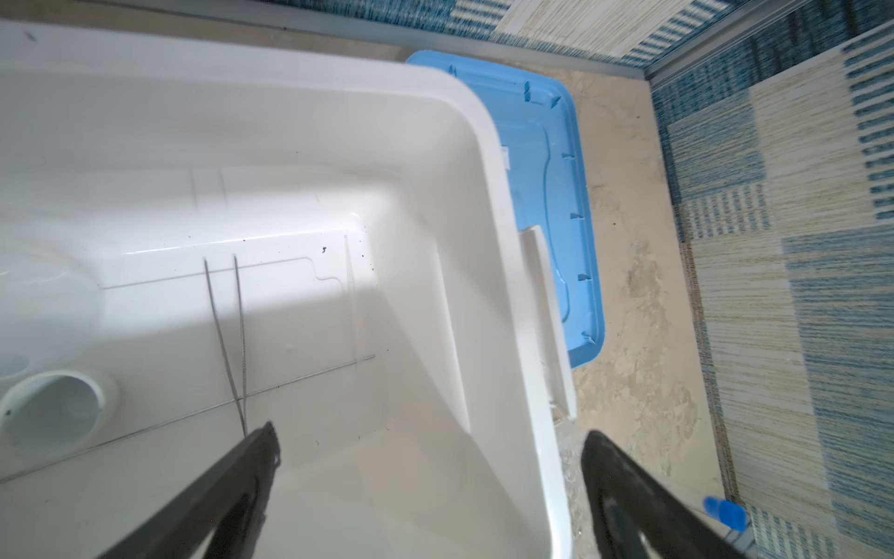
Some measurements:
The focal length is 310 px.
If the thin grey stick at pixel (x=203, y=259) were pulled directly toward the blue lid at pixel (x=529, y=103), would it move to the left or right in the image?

right

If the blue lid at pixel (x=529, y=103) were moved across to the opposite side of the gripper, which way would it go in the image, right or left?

left

